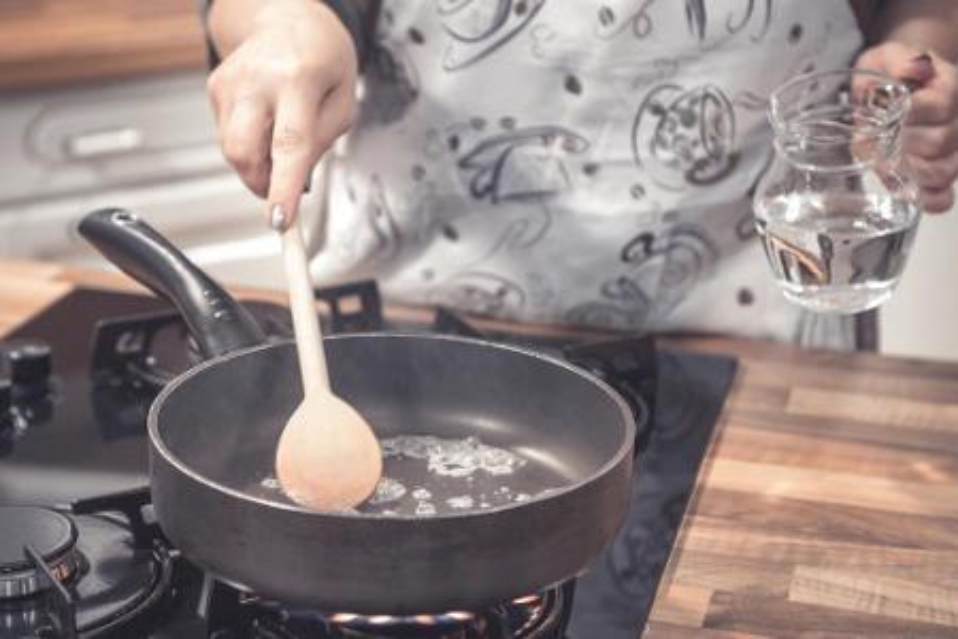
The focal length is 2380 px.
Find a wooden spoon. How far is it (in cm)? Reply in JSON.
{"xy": [322, 418], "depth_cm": 134.1}
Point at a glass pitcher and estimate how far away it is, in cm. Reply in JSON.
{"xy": [837, 190], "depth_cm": 150.2}
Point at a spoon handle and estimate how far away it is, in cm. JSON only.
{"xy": [303, 312], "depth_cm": 137.0}
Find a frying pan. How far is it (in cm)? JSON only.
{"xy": [394, 401], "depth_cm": 148.5}
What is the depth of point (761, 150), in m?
1.79
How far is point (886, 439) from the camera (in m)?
1.59
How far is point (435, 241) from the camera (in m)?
1.86
